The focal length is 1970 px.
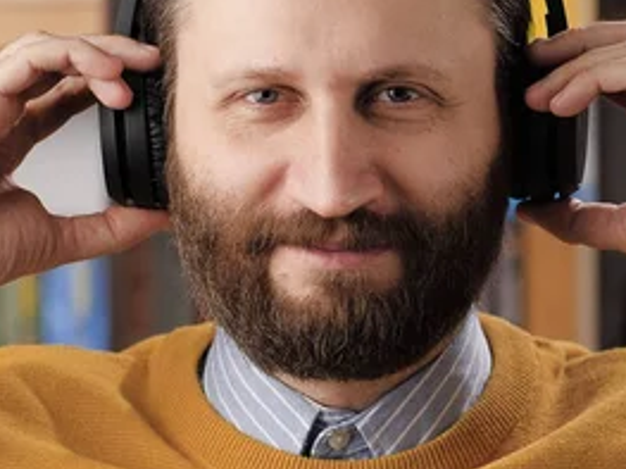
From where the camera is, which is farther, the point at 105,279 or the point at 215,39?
the point at 105,279

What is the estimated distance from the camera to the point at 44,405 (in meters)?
1.57

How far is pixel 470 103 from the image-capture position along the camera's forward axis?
1.47 m

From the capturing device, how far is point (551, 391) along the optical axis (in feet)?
5.20

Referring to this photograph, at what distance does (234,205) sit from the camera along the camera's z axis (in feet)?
4.74

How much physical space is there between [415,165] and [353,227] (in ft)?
0.23

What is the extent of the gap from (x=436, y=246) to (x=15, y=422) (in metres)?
0.36

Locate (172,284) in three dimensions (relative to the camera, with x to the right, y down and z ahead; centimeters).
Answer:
(-21, 8, 300)

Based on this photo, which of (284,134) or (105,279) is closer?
(284,134)

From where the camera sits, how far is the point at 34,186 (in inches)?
125

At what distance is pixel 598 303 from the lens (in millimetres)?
2912

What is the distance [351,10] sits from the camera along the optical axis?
1.42m

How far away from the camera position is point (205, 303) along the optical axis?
1.51 metres

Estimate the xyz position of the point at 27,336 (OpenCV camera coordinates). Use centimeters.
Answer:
(-44, 16, 305)

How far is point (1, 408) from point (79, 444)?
72 mm

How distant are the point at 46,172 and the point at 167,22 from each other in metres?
1.67

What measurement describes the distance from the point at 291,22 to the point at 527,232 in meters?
1.59

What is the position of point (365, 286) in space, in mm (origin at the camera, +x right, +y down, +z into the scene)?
(38, 38, 1431)

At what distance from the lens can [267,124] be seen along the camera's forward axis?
4.70 feet

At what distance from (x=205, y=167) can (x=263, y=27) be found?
12 cm
